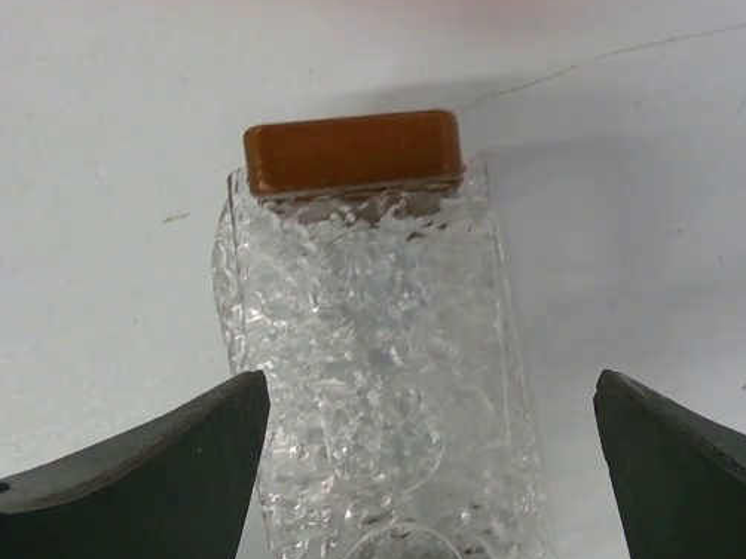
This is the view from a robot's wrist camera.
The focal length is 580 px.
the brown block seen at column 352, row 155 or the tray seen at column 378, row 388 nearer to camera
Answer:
brown block
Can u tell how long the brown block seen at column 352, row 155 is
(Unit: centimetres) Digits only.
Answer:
6.0
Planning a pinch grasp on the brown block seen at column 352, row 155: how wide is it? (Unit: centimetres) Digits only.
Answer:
2.2
